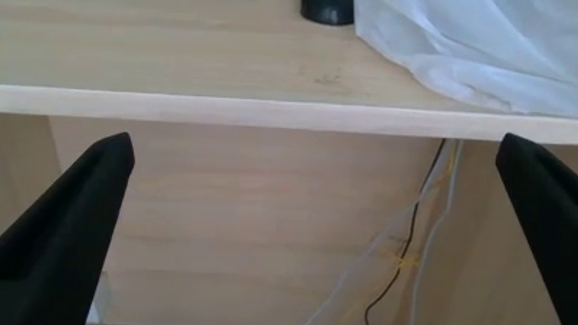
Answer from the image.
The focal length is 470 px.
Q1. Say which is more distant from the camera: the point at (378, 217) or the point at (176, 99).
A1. the point at (378, 217)

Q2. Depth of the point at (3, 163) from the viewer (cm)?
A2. about 67.0 cm

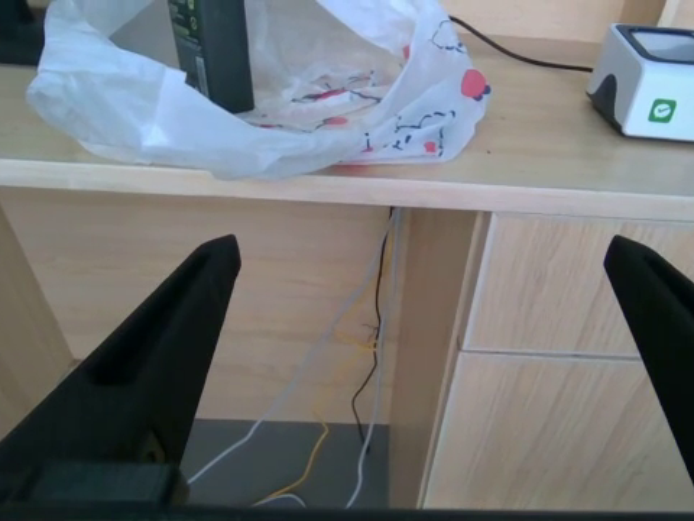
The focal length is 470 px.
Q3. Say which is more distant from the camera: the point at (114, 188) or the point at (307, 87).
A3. the point at (307, 87)

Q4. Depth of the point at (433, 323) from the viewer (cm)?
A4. about 46.1 cm

